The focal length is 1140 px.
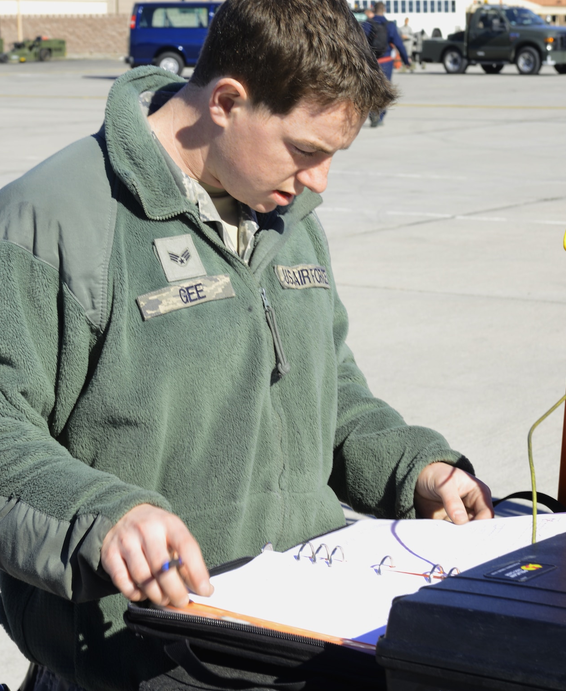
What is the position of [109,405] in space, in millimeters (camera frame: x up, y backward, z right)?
(-84, -1596, -243)

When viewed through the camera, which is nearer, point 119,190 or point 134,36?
point 119,190

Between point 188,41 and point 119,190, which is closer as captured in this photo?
point 119,190

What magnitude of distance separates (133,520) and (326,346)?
637 mm

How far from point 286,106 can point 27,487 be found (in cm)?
62

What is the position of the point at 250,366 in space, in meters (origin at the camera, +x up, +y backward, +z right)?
(-0.03, -1.69, -0.05)

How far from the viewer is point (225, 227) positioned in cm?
174

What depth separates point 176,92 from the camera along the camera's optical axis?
186cm

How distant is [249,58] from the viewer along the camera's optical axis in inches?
60.7

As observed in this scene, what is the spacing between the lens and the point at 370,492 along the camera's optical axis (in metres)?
1.99

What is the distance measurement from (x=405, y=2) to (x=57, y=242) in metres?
76.3

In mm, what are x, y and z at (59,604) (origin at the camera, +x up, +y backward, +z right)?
(-377, -1662, -325)

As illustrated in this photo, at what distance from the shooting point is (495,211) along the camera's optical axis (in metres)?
10.0

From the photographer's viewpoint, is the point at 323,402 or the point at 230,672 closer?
the point at 230,672

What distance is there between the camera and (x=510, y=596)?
45.0 inches

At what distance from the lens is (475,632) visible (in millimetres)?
1093

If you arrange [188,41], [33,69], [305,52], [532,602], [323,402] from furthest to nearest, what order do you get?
[33,69]
[188,41]
[323,402]
[305,52]
[532,602]

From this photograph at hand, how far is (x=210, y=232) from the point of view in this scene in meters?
1.66

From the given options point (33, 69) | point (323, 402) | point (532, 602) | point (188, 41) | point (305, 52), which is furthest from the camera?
point (33, 69)

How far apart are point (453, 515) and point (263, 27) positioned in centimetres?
81

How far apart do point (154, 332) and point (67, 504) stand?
320 millimetres

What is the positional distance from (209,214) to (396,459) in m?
0.56

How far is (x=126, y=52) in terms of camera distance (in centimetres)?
5878
